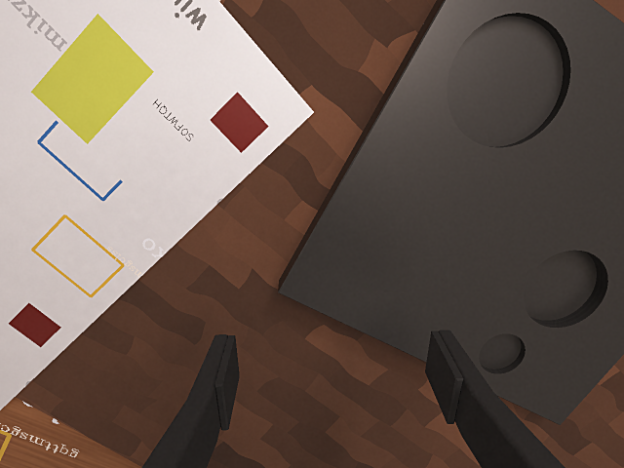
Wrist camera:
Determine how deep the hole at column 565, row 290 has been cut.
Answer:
7 mm
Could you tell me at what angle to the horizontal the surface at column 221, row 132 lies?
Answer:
0°
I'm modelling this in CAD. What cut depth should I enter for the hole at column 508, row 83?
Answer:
4 mm
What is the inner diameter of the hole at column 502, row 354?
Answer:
22 mm
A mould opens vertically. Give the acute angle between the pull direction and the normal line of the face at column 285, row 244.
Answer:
0°
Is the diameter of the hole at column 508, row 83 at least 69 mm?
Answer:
nope
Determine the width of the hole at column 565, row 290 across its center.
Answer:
39 mm
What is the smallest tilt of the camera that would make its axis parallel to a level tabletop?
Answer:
73°
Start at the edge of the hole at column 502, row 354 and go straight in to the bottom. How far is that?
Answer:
3 mm
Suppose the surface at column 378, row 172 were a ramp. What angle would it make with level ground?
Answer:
0°
